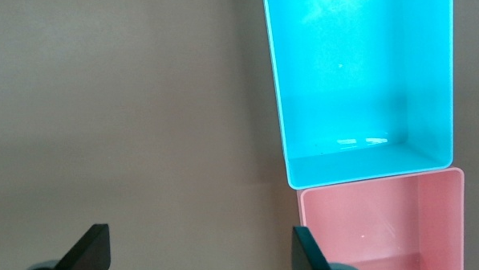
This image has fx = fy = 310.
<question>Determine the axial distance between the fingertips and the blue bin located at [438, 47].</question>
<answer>The remaining forward travel before the fingers are even with the blue bin located at [438, 47] is 28.4 centimeters.</answer>
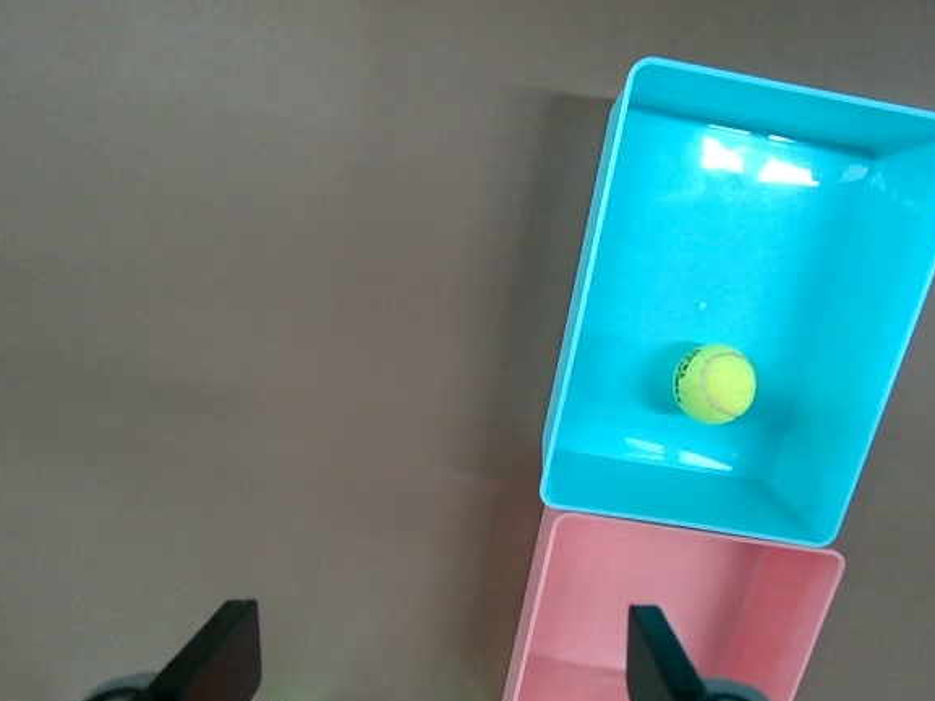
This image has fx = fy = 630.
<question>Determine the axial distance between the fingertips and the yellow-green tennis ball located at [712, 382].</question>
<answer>The remaining forward travel before the fingers are even with the yellow-green tennis ball located at [712, 382] is 33.7 centimeters.</answer>
